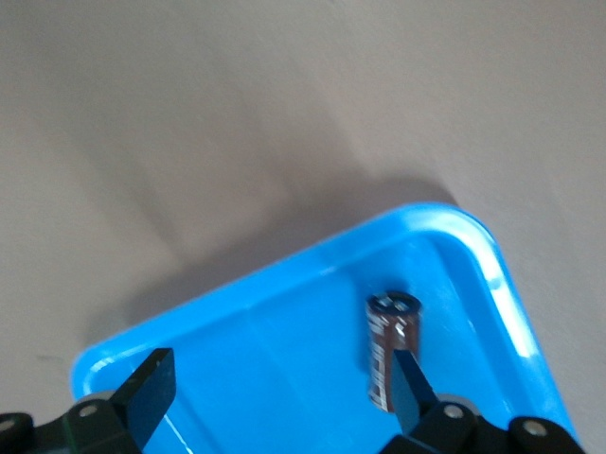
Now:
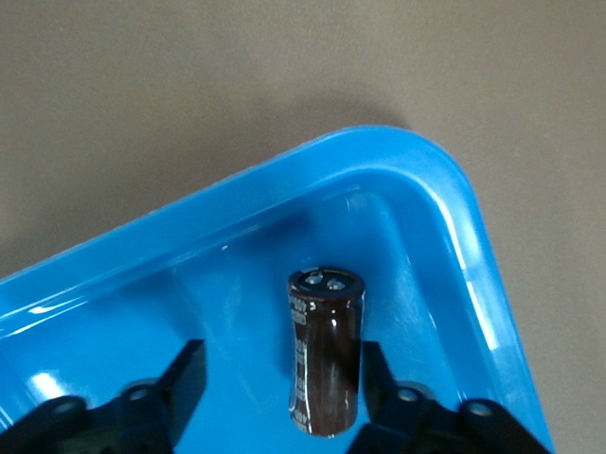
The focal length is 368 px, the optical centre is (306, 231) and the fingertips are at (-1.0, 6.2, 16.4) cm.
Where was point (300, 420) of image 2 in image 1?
[377, 401]
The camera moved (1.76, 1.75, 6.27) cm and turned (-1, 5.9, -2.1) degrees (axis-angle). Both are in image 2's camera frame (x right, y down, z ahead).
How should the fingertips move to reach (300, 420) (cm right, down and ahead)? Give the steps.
Same point in image 1: (377, 401)
Lens distortion: small
Corrected for the turn = (377, 401) rotated by (1, -5.9, 2.1) degrees = (332, 393)
Disparity in x = 332 − 300 = 32 px
Pixels from centre = 332 − 306 = 26 px
Depth = (focal length × move right − pixels from centre × move ahead) / disparity = (368 × 1.76 − 26 × 6.27) / 32 = (647.68 − 163.02) / 32 = 484.66 / 32 = 15.1 cm
Right of the camera = (x − centre x) × depth / focal length = (300 − 306) × 15.1 / 368 = -0.2 cm
Down from the camera = (y − centre y) × depth / focal length = (420 − 231) × 15.1 / 368 = 7.8 cm
From the fingertips = (right, down, depth) − fingertips = (-0.2, 7.8, 15.1) − (-1.0, 6.2, 16.4) = (0.8, 1.6, -1.3) cm
Would closing now pinch that exact spot? maybe
